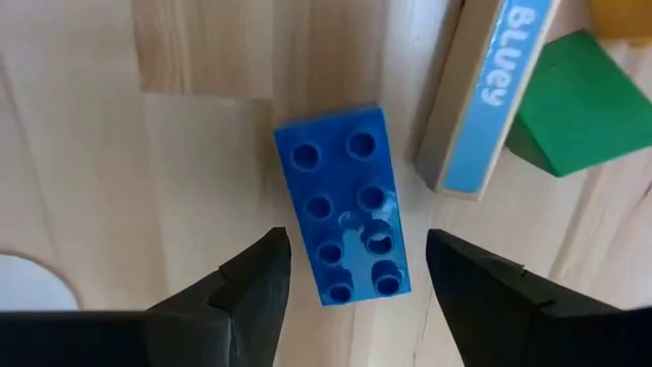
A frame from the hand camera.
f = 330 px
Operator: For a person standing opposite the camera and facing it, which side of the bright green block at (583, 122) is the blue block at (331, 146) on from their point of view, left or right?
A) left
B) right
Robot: B
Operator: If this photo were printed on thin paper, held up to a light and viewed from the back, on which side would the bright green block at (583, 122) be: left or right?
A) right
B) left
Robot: B
